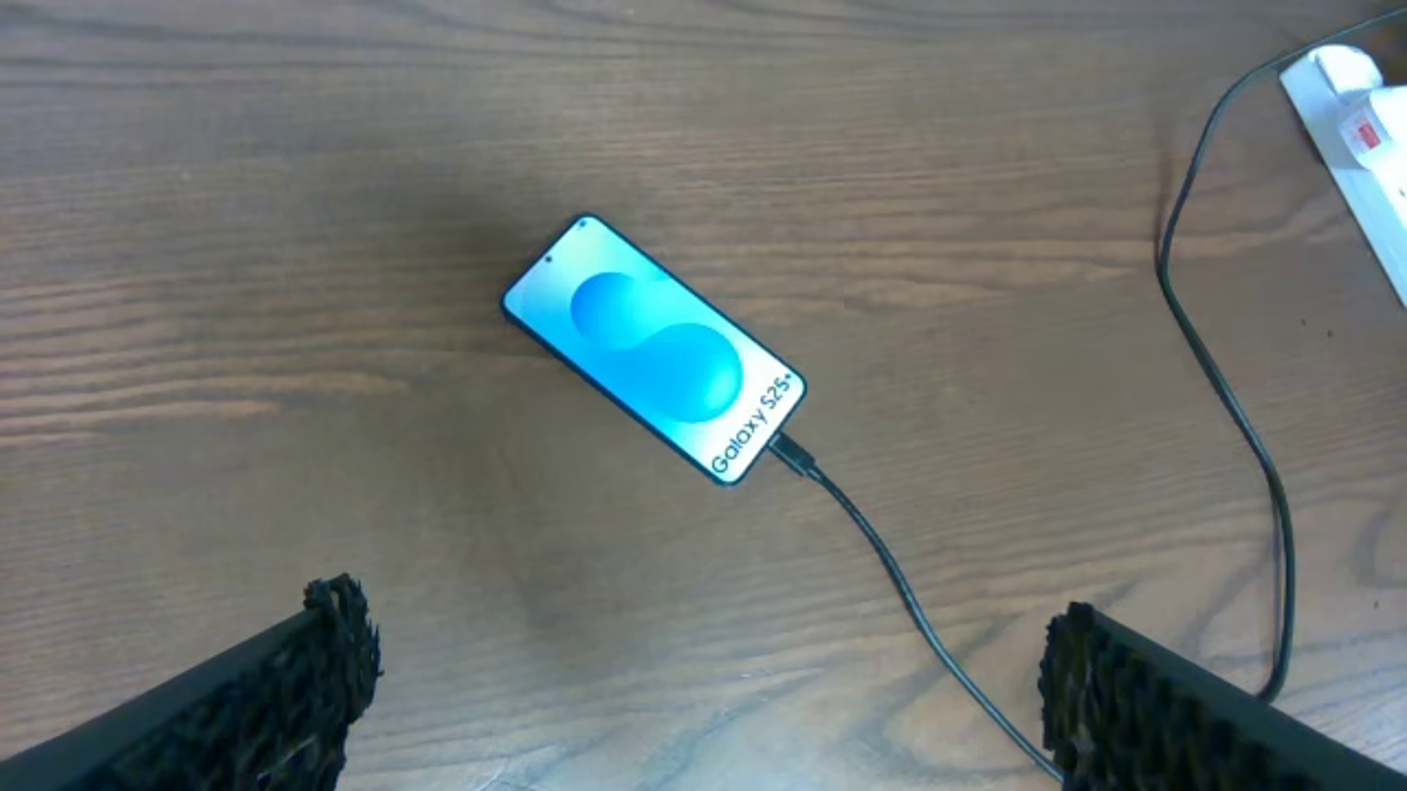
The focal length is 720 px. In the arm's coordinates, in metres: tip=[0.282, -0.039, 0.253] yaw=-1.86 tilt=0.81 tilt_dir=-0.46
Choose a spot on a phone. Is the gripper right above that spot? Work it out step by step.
Phone: pixel (667, 354)
Going straight down, the gripper lands at: (607, 646)
Gap right in the image ≈ 0.021 m
Gap up in the image ≈ 0.145 m
Image right, in the arm's axes = (cos(yaw), sin(yaw)) = (cos(-1.86), sin(-1.86)) = (-0.285, -0.958)
Image up, in the arm's axes = (-sin(yaw), cos(yaw)) = (0.958, -0.285)
Move = gap right * image right + gap up * image up = 0.021 * (-0.285, -0.958) + 0.145 * (0.958, -0.285) = (0.133, -0.061) m
Goal = tip + move = (0.282, -0.039) + (0.133, -0.061) = (0.415, -0.100) m
Length of the move = sqrt(0.133^2 + (-0.061)^2) = 0.146 m
Lined up (within 0.02 m)? 0.146 >= 0.02, so no
